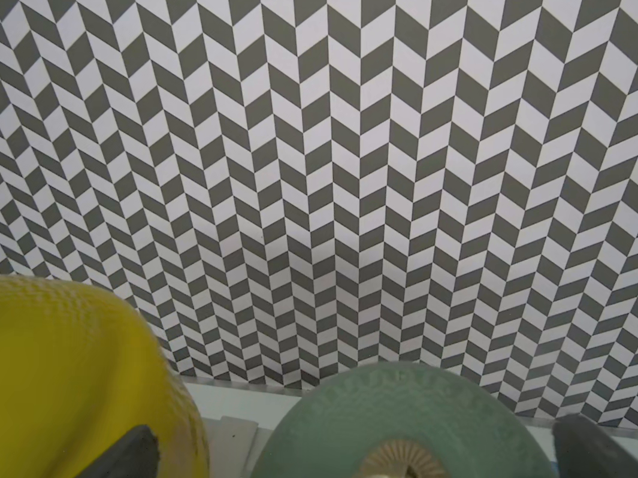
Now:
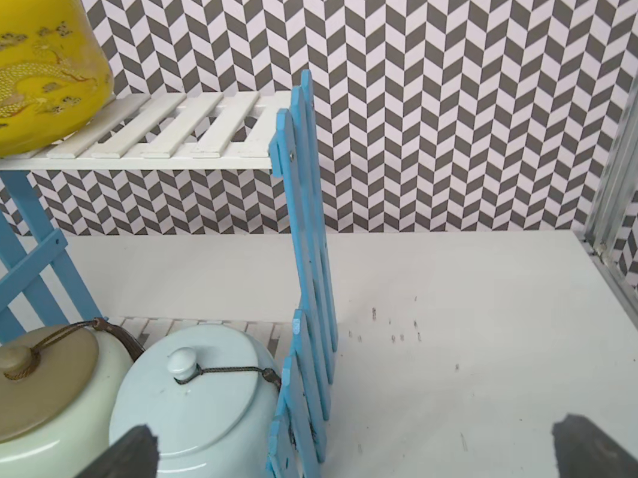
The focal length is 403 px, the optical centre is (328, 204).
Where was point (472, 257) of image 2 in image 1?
out of view
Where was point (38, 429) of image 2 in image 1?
out of view
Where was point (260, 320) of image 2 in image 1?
out of view
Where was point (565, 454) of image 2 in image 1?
on the gripper
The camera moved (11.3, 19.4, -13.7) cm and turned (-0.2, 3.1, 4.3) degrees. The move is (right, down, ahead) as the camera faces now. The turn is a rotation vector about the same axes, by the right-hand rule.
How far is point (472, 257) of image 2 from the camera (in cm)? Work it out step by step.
In image 1: out of view, so can't triangulate
Estimated depth ~ 58.9 cm
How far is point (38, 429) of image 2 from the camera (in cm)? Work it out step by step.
In image 1: out of view, so can't triangulate
Estimated depth ~ 28.4 cm
